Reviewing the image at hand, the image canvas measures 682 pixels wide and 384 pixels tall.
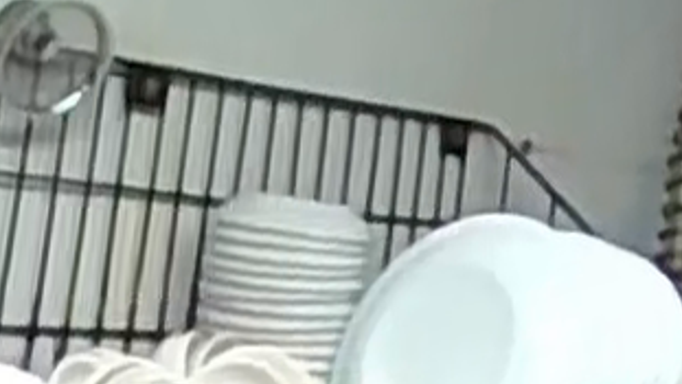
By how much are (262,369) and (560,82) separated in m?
0.464

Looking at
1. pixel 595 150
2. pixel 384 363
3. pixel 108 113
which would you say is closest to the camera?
pixel 384 363

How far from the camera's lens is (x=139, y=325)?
1.023 meters

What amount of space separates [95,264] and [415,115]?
0.293 m

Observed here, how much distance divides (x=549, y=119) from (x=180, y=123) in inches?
14.44

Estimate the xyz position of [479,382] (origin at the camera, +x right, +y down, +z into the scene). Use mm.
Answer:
(79, 108, 866)

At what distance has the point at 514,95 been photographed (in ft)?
4.089

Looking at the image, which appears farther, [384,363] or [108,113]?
[108,113]

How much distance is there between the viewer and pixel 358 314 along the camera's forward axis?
3.215 ft

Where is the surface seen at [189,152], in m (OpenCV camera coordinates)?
(-0.102, -0.027, 1.027)

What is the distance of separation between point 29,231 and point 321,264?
0.613ft

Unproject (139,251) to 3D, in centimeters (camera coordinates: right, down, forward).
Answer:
(-13.5, 3.9, 101.3)

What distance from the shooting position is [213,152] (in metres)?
1.036

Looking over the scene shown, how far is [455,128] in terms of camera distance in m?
1.172

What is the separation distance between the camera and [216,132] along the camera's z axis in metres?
1.036

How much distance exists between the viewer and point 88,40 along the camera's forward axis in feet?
3.067

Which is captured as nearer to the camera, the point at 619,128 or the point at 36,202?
the point at 36,202

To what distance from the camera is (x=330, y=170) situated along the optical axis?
1.096 m

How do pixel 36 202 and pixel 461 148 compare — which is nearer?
pixel 36 202

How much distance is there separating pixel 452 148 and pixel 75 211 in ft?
1.043

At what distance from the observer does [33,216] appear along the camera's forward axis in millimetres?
949

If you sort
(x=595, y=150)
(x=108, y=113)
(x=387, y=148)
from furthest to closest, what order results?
(x=595, y=150)
(x=387, y=148)
(x=108, y=113)

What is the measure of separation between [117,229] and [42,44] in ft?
0.447
